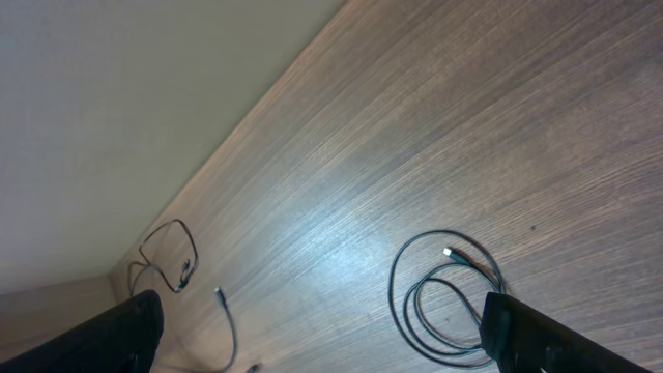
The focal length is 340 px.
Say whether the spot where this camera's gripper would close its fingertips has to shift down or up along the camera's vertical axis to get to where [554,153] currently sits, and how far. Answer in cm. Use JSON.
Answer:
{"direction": "up", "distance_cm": 6.6}

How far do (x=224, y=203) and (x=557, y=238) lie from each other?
506 mm

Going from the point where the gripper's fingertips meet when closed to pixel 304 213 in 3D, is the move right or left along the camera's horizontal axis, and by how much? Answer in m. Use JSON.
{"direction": "left", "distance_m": 0.036}

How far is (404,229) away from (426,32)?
0.774 ft

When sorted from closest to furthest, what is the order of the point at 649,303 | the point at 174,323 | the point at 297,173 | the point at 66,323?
the point at 649,303 < the point at 297,173 < the point at 174,323 < the point at 66,323

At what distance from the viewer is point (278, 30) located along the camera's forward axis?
0.451 m

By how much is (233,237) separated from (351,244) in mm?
247

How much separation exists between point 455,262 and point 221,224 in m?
0.418

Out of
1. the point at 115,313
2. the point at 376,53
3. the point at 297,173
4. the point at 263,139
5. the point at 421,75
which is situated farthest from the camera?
the point at 263,139

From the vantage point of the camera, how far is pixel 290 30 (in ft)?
1.512

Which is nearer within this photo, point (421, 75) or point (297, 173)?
point (421, 75)

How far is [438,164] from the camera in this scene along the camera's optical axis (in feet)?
1.275

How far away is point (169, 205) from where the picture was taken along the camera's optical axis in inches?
28.41

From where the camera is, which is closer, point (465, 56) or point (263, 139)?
point (465, 56)

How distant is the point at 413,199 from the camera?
1.336 ft

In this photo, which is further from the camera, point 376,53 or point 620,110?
point 376,53

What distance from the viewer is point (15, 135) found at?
0.399 metres

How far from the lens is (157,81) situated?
1.410 feet

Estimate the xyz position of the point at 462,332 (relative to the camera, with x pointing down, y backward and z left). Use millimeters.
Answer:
(166, -378, -152)

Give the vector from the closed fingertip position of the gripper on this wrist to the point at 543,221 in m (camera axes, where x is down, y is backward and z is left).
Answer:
(0.000, -0.236, -0.214)

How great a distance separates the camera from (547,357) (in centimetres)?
7.0

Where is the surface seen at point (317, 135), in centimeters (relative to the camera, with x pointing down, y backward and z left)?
(-7.3, -48.8, 1.5)

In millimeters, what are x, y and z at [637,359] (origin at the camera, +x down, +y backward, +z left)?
(152, -293, -271)

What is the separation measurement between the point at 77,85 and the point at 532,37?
0.495m

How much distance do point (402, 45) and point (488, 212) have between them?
223 millimetres

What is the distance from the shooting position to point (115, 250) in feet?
2.649

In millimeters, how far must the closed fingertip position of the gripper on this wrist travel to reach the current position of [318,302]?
422
